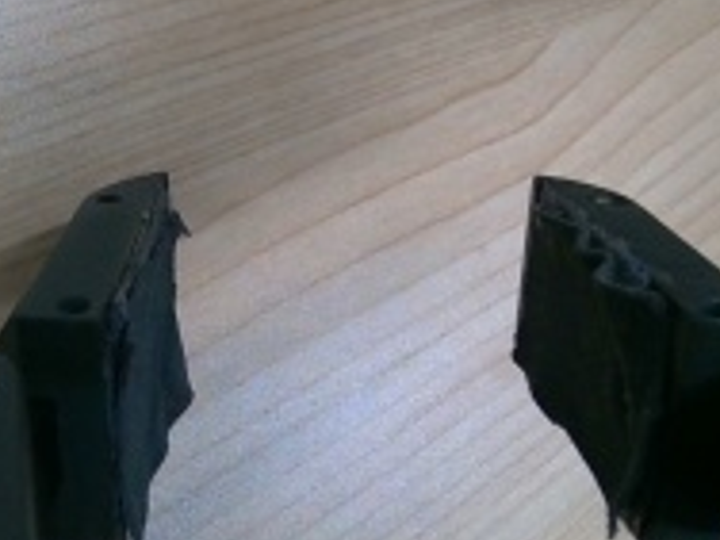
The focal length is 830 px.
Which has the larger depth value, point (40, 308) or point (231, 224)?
point (231, 224)
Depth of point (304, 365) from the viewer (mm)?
136
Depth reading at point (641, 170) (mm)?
179
